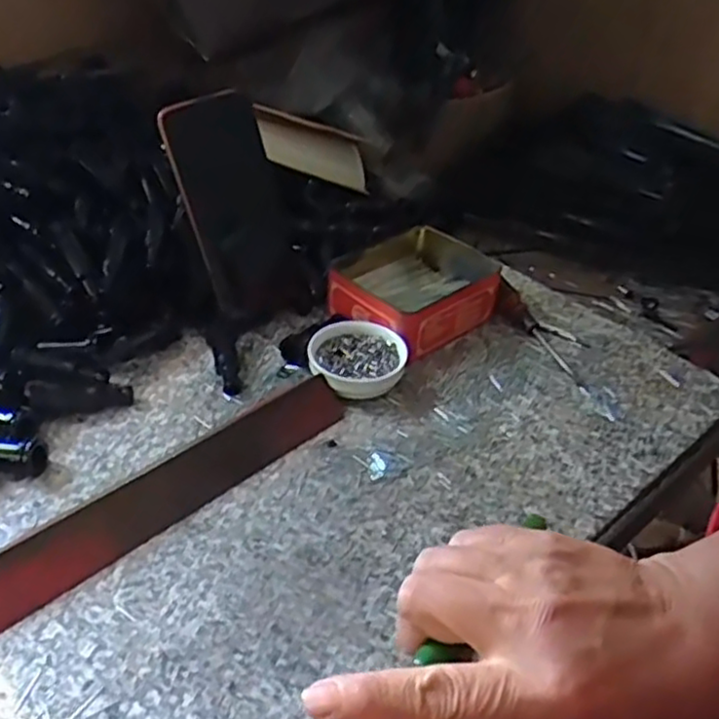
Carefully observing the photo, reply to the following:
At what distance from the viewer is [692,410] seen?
0.541 m

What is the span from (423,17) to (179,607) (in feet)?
2.228

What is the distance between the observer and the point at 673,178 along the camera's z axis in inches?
30.23

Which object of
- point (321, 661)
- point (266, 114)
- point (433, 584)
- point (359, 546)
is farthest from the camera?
point (266, 114)

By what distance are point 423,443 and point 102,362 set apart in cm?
24.1

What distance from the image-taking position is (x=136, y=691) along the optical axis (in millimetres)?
347

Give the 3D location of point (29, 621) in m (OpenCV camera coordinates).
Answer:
(-0.173, 0.137, 0.372)

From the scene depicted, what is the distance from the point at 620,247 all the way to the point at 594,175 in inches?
3.83

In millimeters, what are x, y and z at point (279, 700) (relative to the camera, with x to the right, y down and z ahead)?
(-39, 167, 347)

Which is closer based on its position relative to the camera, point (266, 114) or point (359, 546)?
point (359, 546)

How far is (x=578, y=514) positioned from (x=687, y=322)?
0.321 metres

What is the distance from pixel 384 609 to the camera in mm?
390

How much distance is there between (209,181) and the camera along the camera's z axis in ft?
1.801

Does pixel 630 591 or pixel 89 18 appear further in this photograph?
pixel 89 18

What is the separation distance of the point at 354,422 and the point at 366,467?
45 millimetres

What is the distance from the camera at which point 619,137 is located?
31.72 inches

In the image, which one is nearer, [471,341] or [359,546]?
[359,546]

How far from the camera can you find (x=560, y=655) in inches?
9.21

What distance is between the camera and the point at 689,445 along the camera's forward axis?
51.1cm

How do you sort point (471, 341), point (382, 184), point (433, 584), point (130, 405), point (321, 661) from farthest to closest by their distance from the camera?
point (382, 184) → point (471, 341) → point (130, 405) → point (321, 661) → point (433, 584)

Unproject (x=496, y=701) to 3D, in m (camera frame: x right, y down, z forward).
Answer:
(0.044, 0.111, 0.229)

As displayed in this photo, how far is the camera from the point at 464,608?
0.250 metres

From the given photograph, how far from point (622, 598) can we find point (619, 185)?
0.634 meters
